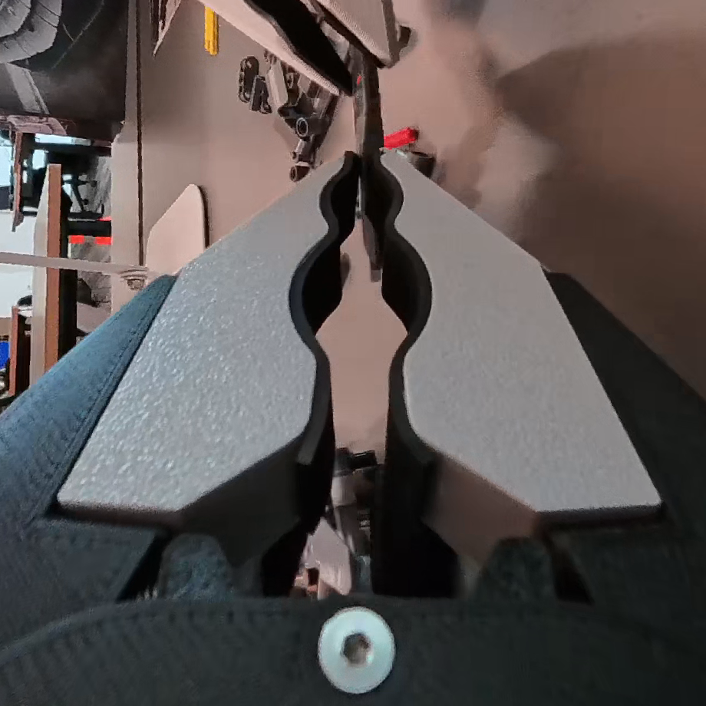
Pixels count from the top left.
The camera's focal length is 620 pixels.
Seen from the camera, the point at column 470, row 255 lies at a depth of 0.098 m.
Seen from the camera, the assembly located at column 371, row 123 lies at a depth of 0.143 m.
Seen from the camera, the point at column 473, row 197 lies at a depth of 0.165 m.
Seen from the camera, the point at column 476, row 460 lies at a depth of 0.072 m.
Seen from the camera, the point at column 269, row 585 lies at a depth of 0.241 m.
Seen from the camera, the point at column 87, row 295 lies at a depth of 4.315 m.
